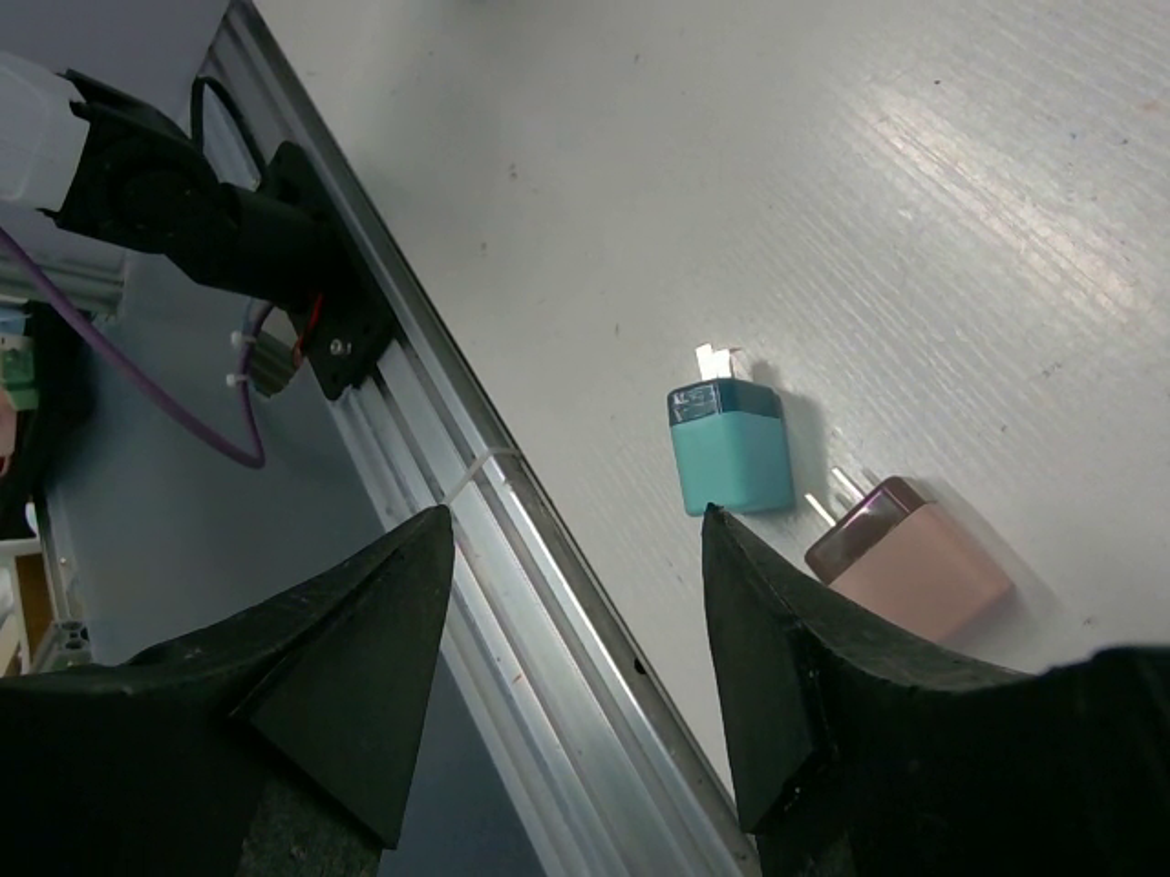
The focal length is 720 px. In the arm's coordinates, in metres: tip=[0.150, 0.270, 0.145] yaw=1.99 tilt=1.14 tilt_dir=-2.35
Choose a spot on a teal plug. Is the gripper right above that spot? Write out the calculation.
Teal plug: pixel (728, 433)
Where the gripper would land: (828, 528)
Gap right in the image ≈ -0.018 m
Gap up in the image ≈ 0.031 m
Image right, in the arm's axes = (cos(yaw), sin(yaw)) = (cos(1.99), sin(1.99)) = (-0.407, 0.913)
Image up, in the arm's axes = (-sin(yaw), cos(yaw)) = (-0.913, -0.407)
Move = gap right * image right + gap up * image up = -0.018 * (-0.407, 0.913) + 0.031 * (-0.913, -0.407) = (-0.021, -0.029) m
Target = tip + move = (0.150, 0.270) + (-0.021, -0.029) = (0.129, 0.241) m
Length of the move = sqrt((-0.021)^2 + (-0.029)^2) = 0.036 m
Lined up (within 0.02 m)? 0.036 >= 0.02, so no
